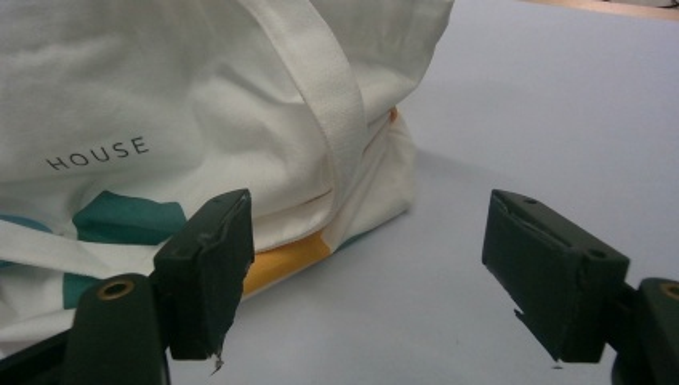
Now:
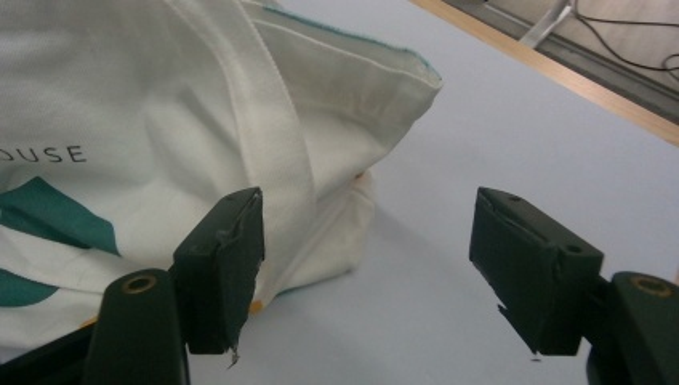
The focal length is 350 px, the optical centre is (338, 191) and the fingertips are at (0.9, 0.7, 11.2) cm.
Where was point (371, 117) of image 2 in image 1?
[394, 51]
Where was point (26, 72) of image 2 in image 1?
[91, 76]
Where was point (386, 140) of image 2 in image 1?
[413, 72]
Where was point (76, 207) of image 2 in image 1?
[142, 202]
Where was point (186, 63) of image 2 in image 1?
[219, 42]
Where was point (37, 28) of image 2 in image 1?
[95, 32]
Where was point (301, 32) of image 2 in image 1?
out of view
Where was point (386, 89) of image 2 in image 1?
[403, 15]
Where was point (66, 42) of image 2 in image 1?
[119, 42]
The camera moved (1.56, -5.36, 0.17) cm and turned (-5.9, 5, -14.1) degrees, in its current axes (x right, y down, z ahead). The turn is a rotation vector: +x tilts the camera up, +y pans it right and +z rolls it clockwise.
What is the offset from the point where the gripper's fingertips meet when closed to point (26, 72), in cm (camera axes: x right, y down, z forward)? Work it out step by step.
Match in image 1: (91, 76)
Lens distortion: small
Without the rotation = (91, 76) rotated by (5.9, -5, 14.1) degrees = (73, -44)
Shift in y = -44 - 72 = -116 px
Pixels from centre = -44 - 191 = -235 px
Depth = (focal length × move down - pixels from centre × move ahead) / shift = (350 × (-5.36) - (-235) × 0.17) / (-116) = (-1876 - (-39.95)) / (-116) = -1836.05 / (-116) = 15.8 cm
Right of the camera ≈ -14.3 cm
Down from the camera ≈ -5.5 cm
From the fingertips = (right, down, depth) - fingertips = (-14.3, -5.5, 15.8) - (0.9, 0.7, 11.2) = (-15.2, -6.2, 4.6) cm
Would closing now pinch that exact spot? no
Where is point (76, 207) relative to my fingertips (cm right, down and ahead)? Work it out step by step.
Match in image 1: (142, 202)
Lens distortion: small
Without the rotation = (142, 202) rotated by (5.9, -5, 14.1) degrees = (106, 111)
Shift in y = 111 - 207 = -96 px
Pixels from centre = 111 - 191 = -80 px
Depth = (focal length × move down - pixels from centre × move ahead) / shift = (350 × (-5.36) - (-80) × 0.17) / (-96) = (-1876 - (-13.6)) / (-96) = -1862.4 / (-96) = 19.4 cm
Right of the camera ≈ -14.7 cm
Down from the camera ≈ 0.9 cm
From the fingertips = (right, down, depth) - fingertips = (-14.7, 0.9, 19.4) - (0.9, 0.7, 11.2) = (-15.6, 0.2, 8.2) cm
Would closing now pinch that exact spot? no
